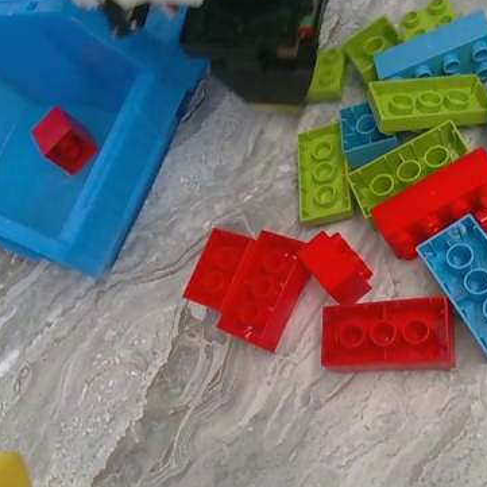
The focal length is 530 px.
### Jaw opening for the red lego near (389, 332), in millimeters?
34 mm

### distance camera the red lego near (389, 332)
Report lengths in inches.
10.4 in

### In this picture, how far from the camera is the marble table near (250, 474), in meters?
0.290 m

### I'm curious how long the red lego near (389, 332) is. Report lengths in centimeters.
6.6 cm

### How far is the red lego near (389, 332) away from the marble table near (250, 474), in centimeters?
11.0 cm

